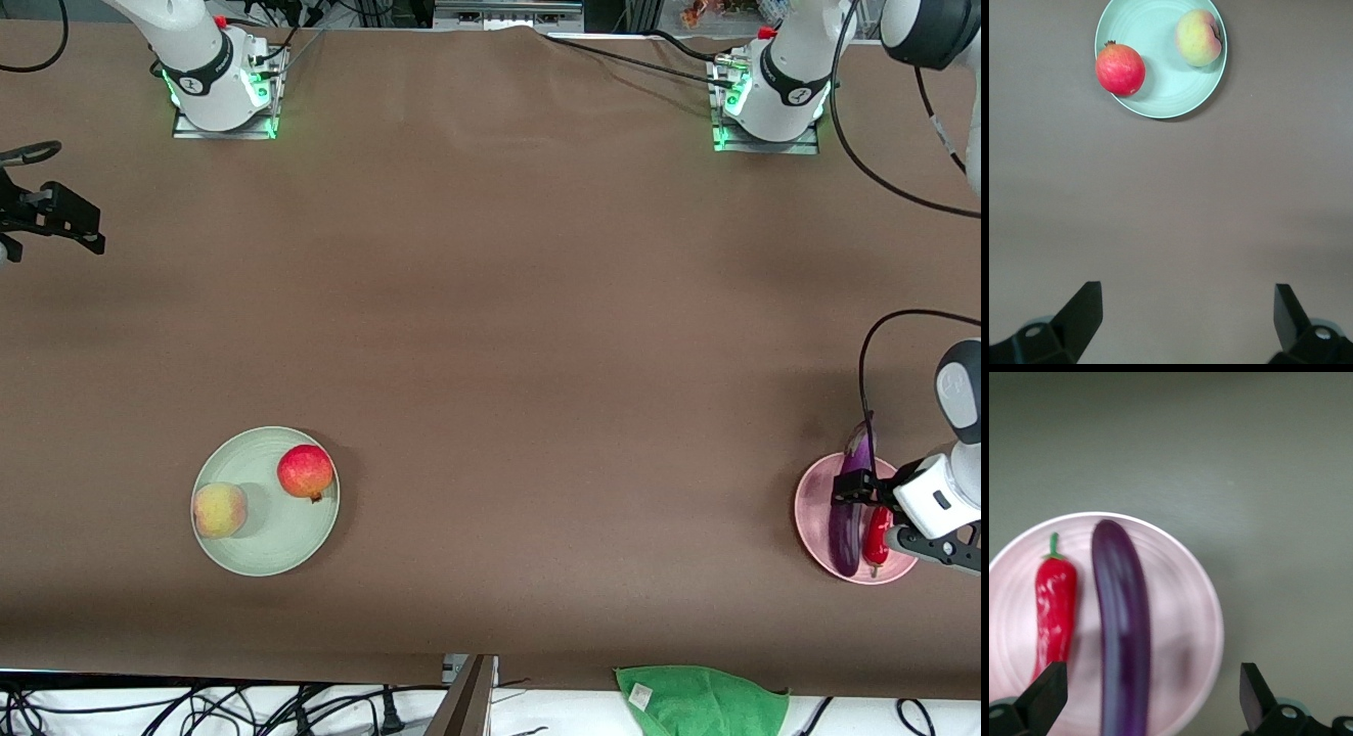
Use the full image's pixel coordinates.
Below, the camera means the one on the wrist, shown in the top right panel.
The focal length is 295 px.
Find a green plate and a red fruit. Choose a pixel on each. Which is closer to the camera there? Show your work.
Green plate: pixel (1164, 94), depth ≈ 52.4 cm
Red fruit: pixel (1121, 68), depth ≈ 45.4 cm
Depths: 45.4 < 52.4
Answer: red fruit
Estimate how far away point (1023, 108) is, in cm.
55.0
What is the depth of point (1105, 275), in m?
0.594
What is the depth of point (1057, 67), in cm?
53.4
